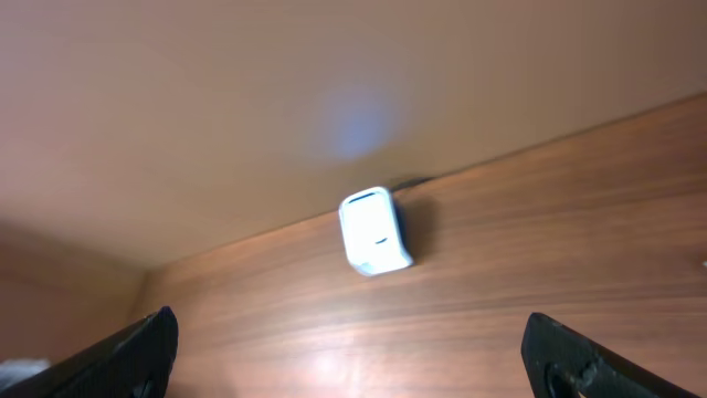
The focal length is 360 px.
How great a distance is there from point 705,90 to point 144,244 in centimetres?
112.6

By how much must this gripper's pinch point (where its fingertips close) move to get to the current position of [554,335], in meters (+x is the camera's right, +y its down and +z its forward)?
(0.047, -0.003, -0.014)

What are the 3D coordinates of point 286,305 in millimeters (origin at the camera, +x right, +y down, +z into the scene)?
(-124, 210, 698)

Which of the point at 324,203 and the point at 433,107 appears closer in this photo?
the point at 433,107

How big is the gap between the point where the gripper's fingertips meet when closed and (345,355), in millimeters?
531

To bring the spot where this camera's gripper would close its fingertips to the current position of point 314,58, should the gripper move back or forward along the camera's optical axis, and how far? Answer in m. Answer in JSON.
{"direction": "forward", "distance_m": 0.344}

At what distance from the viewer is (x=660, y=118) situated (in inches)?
18.83

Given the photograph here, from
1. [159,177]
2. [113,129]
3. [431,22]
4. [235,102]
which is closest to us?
[431,22]

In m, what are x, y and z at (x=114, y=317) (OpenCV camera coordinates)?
(-0.661, 0.336, 0.996)

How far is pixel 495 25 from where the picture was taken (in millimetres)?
398

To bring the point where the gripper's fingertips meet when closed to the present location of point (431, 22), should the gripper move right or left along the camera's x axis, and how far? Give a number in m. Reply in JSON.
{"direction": "right", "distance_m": 0.091}

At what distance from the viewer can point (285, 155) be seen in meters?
0.603

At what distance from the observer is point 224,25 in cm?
40.5

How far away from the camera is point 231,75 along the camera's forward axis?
0.465 meters

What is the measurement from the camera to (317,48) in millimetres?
427

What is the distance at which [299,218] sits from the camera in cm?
78.3

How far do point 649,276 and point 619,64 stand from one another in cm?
25.7

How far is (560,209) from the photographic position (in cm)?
49.5

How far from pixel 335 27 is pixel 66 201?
707 millimetres

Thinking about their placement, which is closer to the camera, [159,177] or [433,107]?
[433,107]

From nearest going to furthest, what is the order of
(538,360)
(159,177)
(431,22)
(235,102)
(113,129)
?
(538,360) < (431,22) < (235,102) < (113,129) < (159,177)

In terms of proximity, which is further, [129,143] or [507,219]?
[129,143]

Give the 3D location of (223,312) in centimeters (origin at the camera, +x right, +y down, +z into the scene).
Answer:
(-28.1, 25.4, 79.3)

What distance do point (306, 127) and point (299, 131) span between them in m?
0.013

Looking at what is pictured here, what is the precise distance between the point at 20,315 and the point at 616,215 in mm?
1209

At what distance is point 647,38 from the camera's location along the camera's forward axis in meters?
0.406

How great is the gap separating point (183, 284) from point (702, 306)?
3.233 feet
